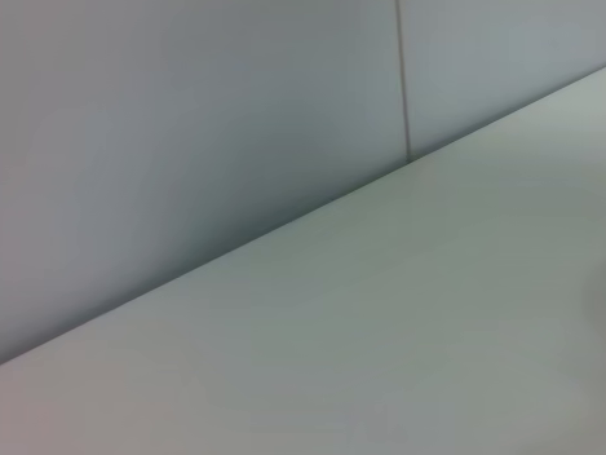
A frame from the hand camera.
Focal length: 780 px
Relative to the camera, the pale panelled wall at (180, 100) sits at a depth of 0.419 m.
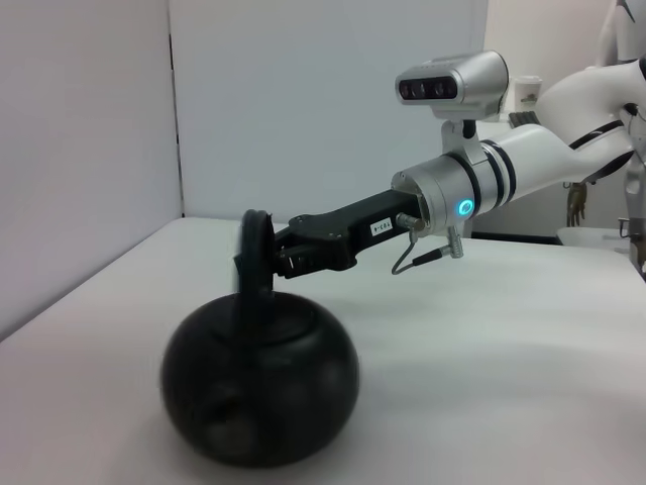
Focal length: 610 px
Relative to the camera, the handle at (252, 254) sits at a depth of 0.397 m.
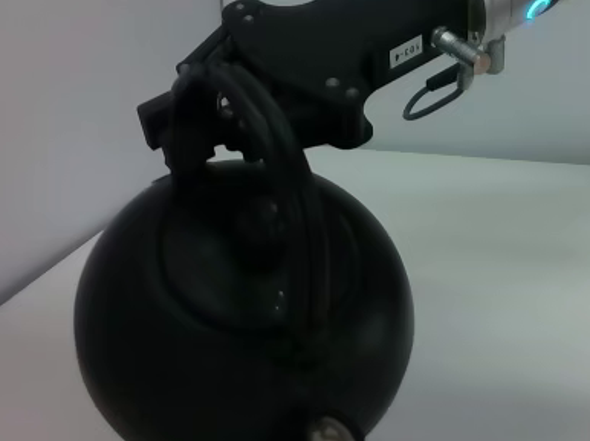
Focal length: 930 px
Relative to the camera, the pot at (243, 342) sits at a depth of 0.328 m.
